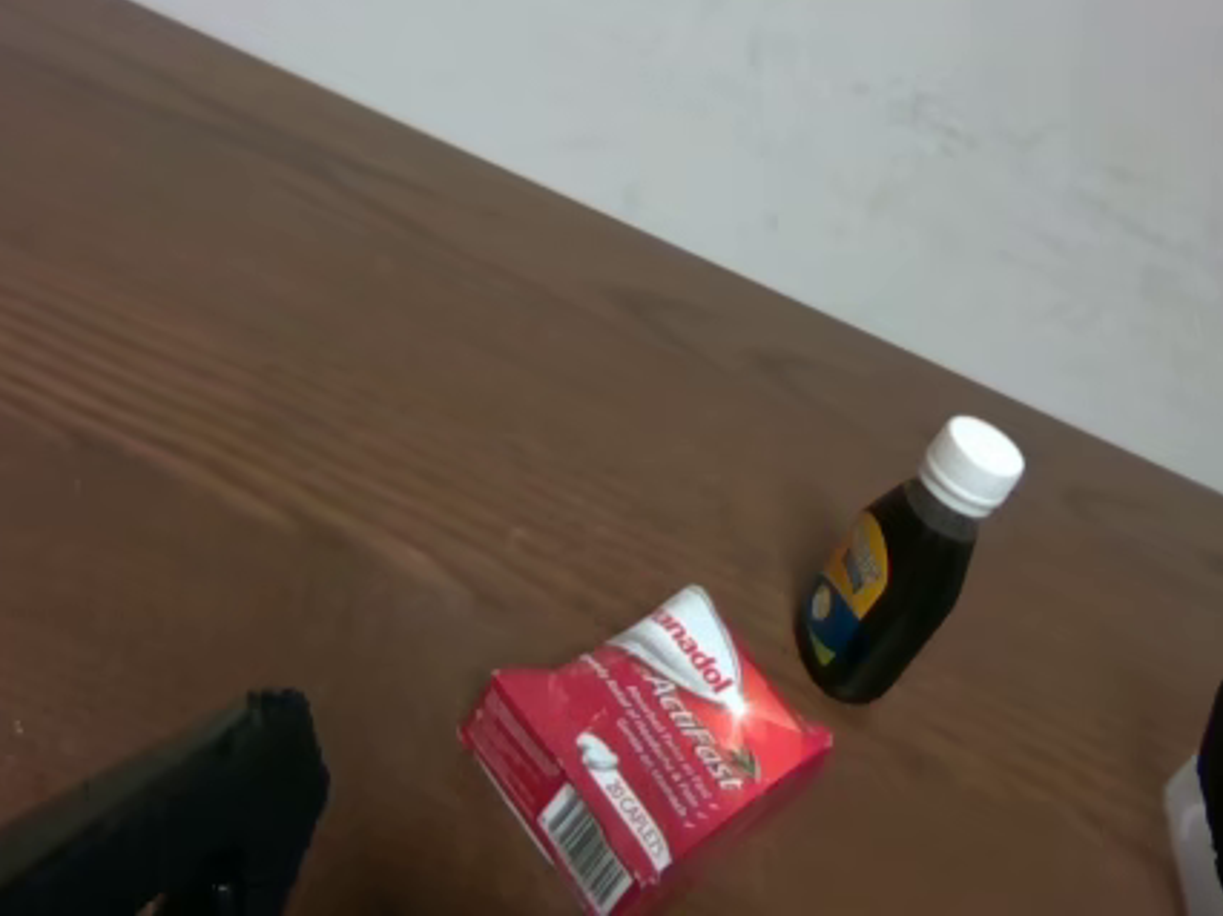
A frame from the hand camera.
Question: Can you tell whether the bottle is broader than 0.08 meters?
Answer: no

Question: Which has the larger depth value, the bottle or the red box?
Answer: the bottle

